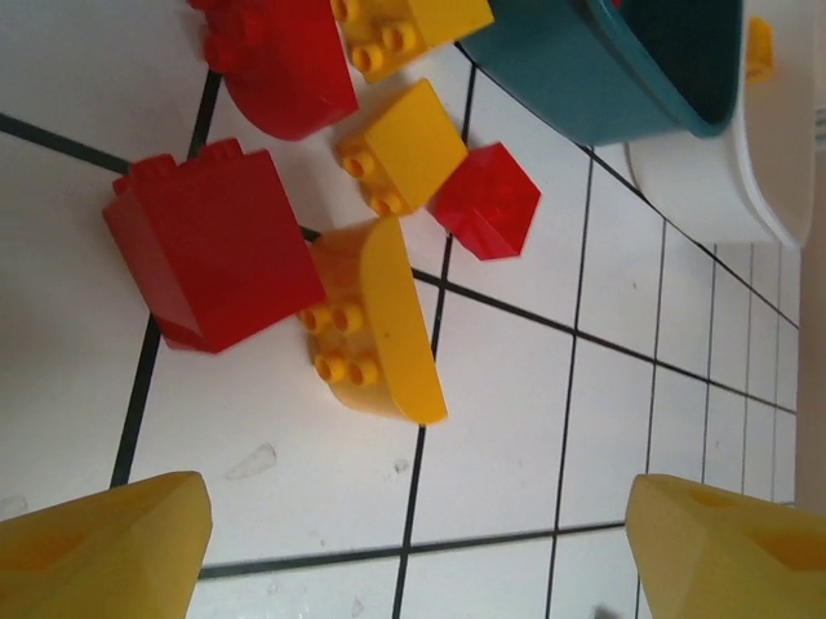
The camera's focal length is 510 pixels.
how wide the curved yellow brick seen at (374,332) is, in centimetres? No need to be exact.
3
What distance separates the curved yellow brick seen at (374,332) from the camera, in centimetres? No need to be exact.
14
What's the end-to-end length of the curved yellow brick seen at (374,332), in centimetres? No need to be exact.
6
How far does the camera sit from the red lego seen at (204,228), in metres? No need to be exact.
0.11
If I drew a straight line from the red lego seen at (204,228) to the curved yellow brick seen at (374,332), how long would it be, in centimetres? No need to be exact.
5
